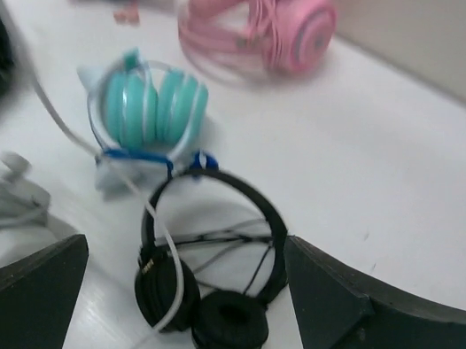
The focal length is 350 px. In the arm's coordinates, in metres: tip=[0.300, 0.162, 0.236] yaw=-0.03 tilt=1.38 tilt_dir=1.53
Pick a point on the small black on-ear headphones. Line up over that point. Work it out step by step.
Small black on-ear headphones: at (212, 321)
Where the gripper would land: (176, 317)
Gap right in the picture ≈ 0.030 m
Gap up in the picture ≈ -0.003 m
Picture right, in the arm's axes = (cos(yaw), sin(yaw)) = (cos(-0.03), sin(-0.03)) = (1.000, -0.030)
Picture up, in the arm's axes = (-sin(yaw), cos(yaw)) = (0.030, 1.000)
Move = gap right · picture right + gap up · picture up = 0.030 · (1.000, -0.030) + (-0.003) · (0.030, 1.000) = (0.030, -0.004) m
Goal = tip + move = (0.300, 0.162) + (0.030, -0.004) = (0.330, 0.158) m
Distance to move = √(0.030² + (-0.004)²) = 0.030 m
Lined up to begin with (within 0.02 m)? 0.030 ≥ 0.02, so no
